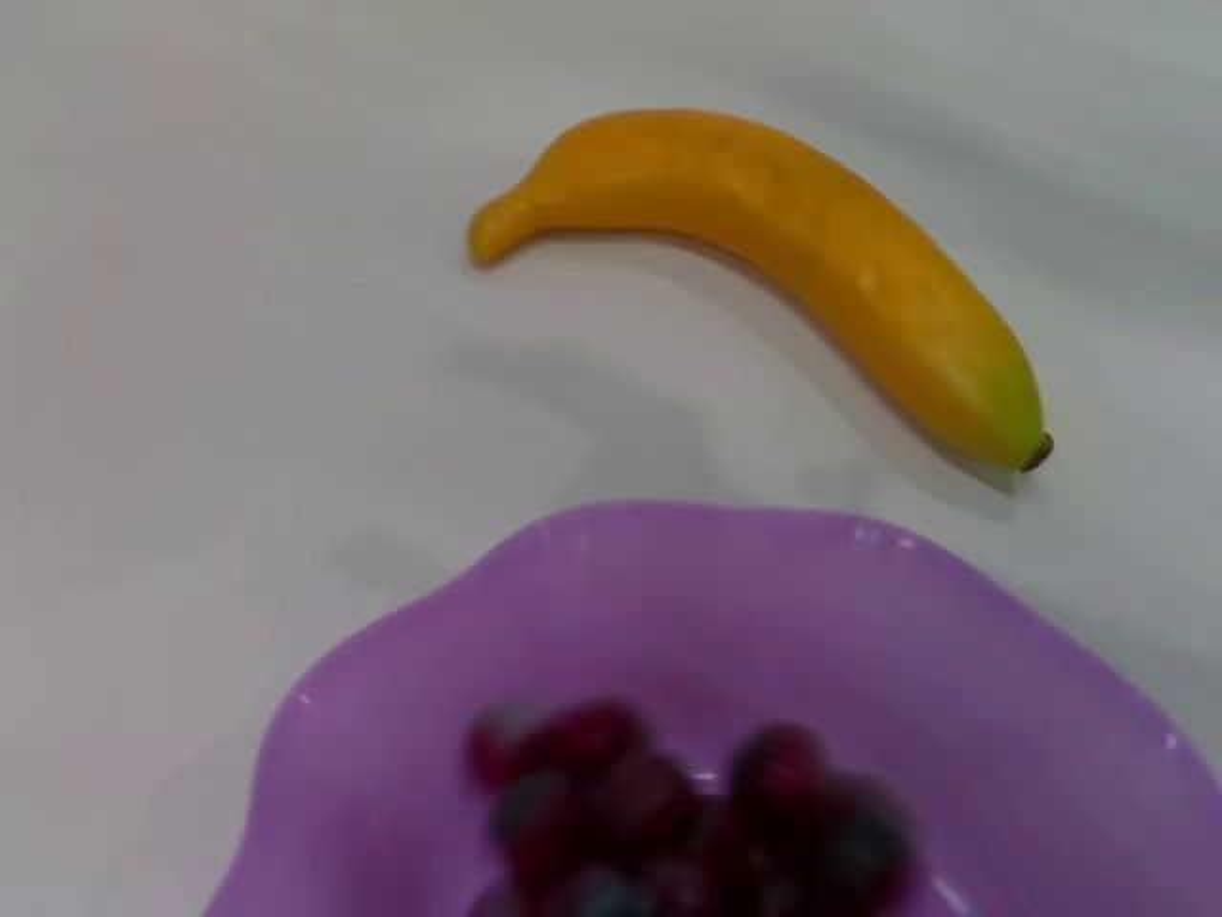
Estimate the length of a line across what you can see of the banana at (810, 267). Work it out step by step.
Physical size: about 16.1 cm
Opposite edges: (539, 161), (1022, 351)
Apparent size = sqrt((1022 - 539)^2 + (351 - 161)^2) = 519 px
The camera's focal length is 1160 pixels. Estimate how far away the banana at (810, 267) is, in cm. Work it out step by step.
Distance from the camera = focal length * physical size / apparent size = 1160 * 16.1 / 519 = 36.0 cm
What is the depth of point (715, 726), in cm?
28.0
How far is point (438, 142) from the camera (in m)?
0.416
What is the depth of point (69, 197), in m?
0.400
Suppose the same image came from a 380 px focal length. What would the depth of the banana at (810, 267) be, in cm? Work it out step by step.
Distance from the camera = focal length * physical size / apparent size = 380 * 16.1 / 519 = 11.8 cm
